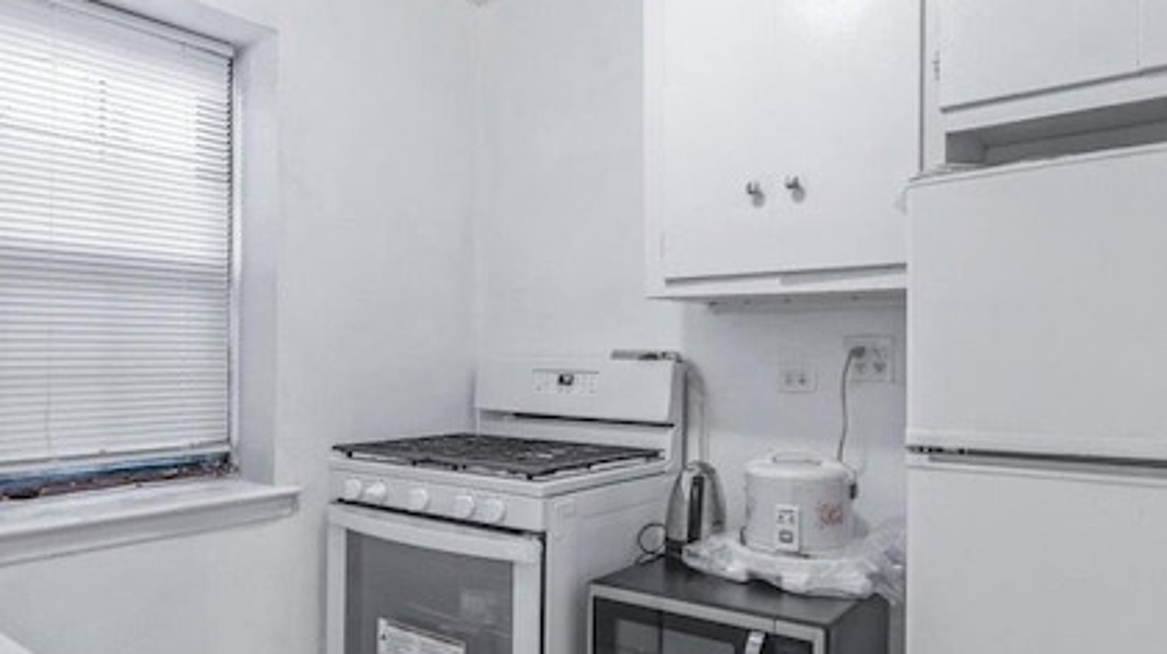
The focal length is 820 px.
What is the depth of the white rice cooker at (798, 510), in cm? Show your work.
Edges: (743, 503), (854, 503)
Real size: about 25.7 cm
Size in the image = 854 - 743 = 111 px
Distance = focal length * real size / size in the image = 820 * 25.7 / 111 = 189.9 cm
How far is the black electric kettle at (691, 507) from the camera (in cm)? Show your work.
Edges: (693, 460), (692, 544)
Real size: about 22.2 cm
Size in the image = sqrt((693 - 692)^2 + (544 - 460)^2) = 84 px
Distance = focal length * real size / size in the image = 820 * 22.2 / 84 = 216.7 cm
